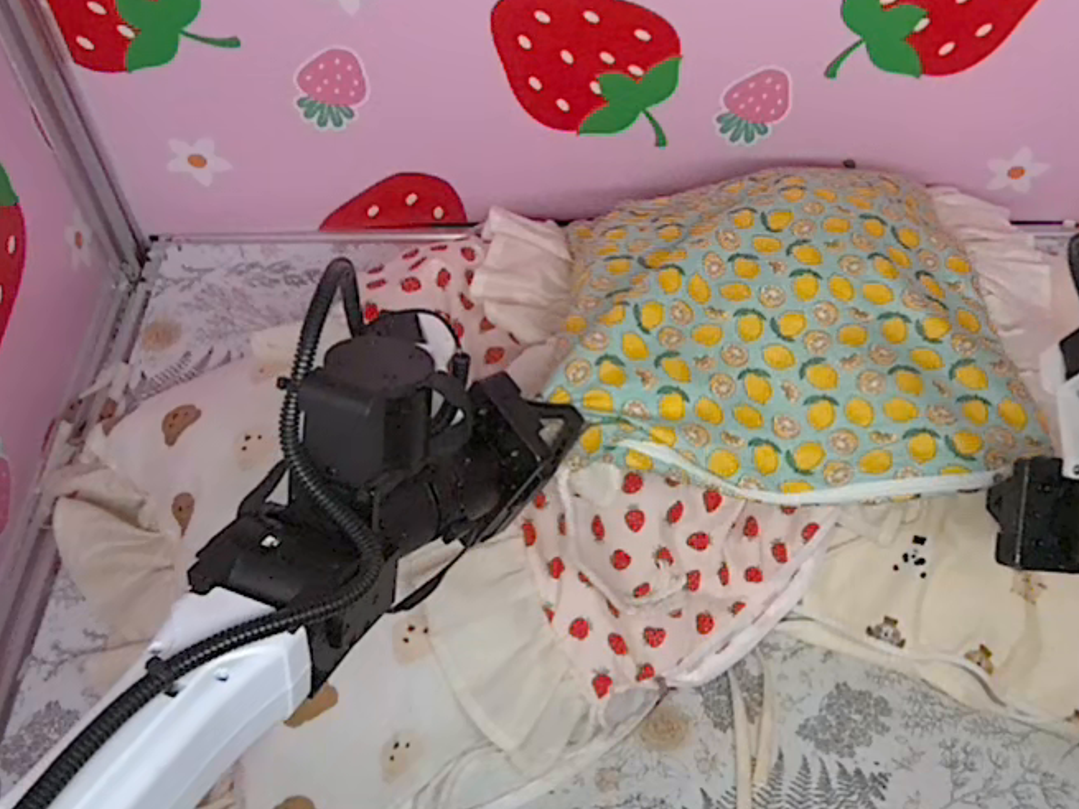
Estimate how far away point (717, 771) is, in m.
0.894
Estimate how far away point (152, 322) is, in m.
1.183
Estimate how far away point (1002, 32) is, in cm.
110.4
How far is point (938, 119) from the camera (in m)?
1.180
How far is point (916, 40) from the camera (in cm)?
111.7
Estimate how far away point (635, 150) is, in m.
1.201
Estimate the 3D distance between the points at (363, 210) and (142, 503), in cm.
39.8
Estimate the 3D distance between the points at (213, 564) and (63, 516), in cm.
49.6
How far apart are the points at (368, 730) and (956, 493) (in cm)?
44.0
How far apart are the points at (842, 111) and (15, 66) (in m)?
0.757
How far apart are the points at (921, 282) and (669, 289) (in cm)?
20.9
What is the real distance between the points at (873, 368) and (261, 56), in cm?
64.6
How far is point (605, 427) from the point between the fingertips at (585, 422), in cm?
1.4
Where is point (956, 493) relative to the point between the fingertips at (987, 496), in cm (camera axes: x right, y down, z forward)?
-2.0, -0.2, 0.4
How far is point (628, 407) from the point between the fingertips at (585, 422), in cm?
3.2
